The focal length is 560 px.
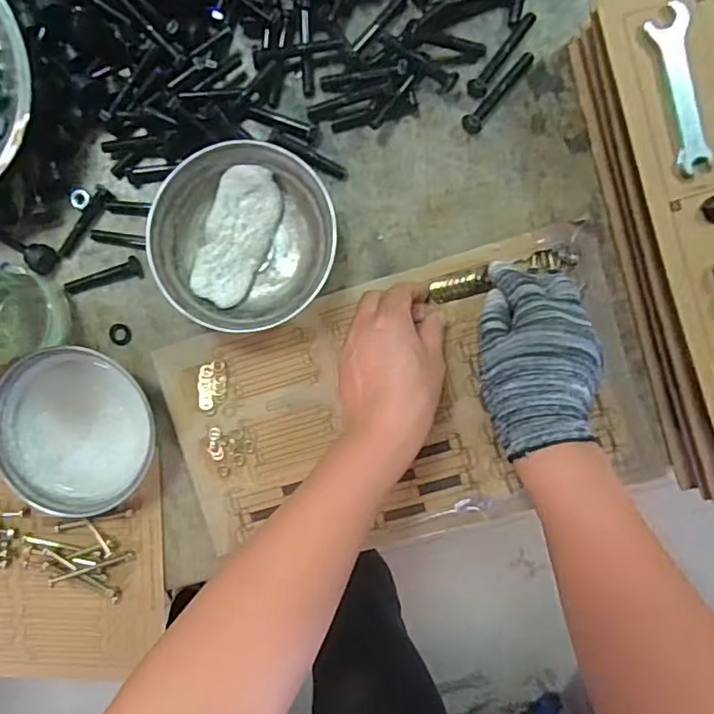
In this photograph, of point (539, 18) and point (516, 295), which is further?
point (539, 18)

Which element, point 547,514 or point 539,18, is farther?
point 539,18

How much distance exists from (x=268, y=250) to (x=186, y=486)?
22.9 cm

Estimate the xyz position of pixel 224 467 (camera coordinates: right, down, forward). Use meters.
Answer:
(-0.125, 0.102, 0.503)

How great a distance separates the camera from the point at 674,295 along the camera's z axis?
45.7cm

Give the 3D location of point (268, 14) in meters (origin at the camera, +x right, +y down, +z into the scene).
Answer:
(-0.077, -0.281, 0.466)

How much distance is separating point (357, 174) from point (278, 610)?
0.358 meters

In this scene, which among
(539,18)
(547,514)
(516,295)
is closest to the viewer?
(547,514)

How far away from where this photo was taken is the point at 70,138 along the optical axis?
1.523 feet

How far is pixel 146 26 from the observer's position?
44.7 centimetres

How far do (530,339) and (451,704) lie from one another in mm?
1226

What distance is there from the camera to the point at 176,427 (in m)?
0.497

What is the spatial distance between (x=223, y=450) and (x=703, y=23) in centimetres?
48.1

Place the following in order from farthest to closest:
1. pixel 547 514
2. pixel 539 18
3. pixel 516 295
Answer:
pixel 539 18 → pixel 516 295 → pixel 547 514

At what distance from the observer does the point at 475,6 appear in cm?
49.7

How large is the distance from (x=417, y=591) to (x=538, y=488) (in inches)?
42.50

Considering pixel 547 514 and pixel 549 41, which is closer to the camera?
pixel 547 514

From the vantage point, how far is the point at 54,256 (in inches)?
18.68

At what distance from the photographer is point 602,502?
382mm

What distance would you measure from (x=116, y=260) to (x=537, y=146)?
37.5 centimetres

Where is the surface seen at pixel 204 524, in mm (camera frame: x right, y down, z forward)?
(-145, 158, 511)

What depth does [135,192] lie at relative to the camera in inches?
19.34

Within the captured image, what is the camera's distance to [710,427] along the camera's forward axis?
0.461 meters
